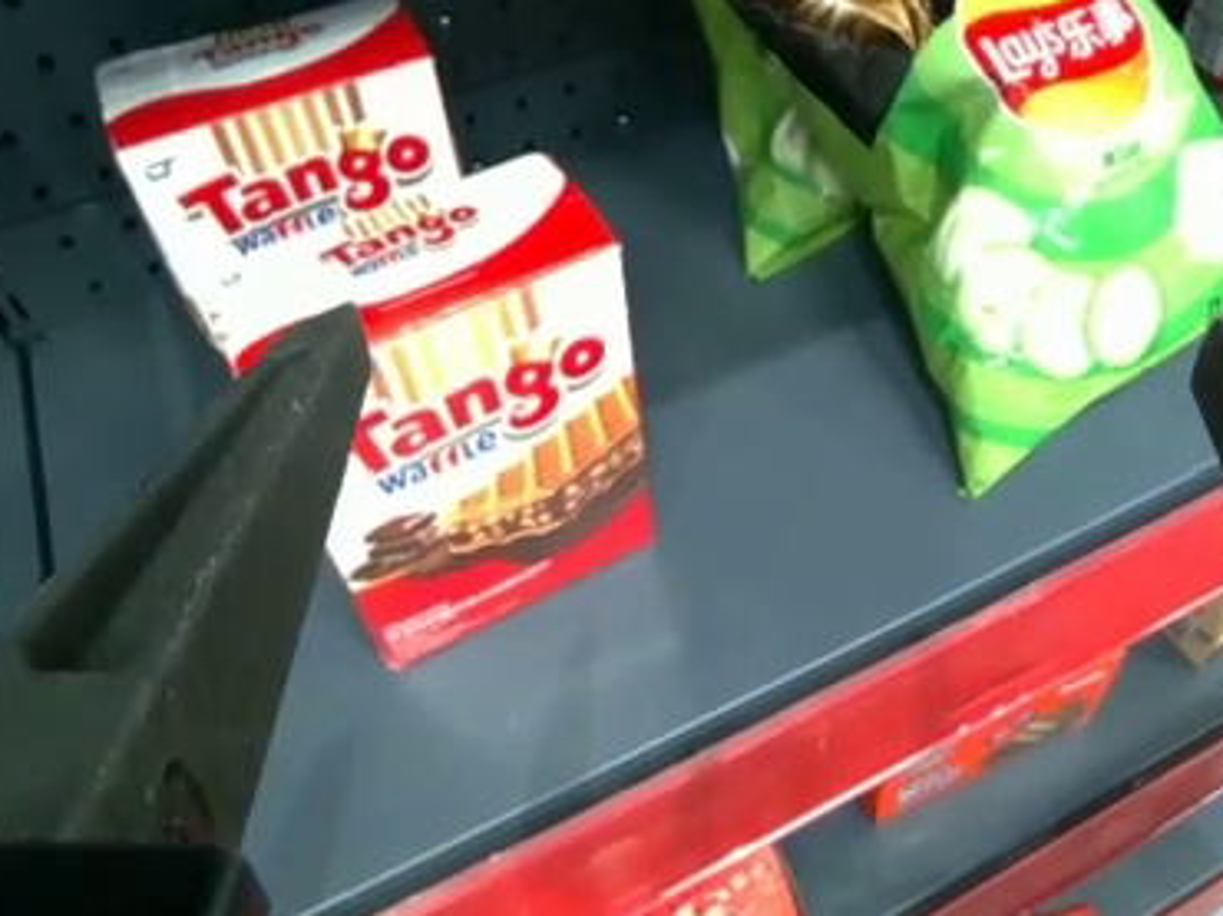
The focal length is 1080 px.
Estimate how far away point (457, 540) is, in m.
0.317
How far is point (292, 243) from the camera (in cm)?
28.1
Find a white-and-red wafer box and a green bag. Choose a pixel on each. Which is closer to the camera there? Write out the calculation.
White-and-red wafer box: at (494, 500), depth ≈ 31.4 cm
Green bag: at (1006, 110), depth ≈ 35.2 cm
Depths: 31.4 < 35.2
Closer: white-and-red wafer box
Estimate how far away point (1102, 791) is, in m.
0.788
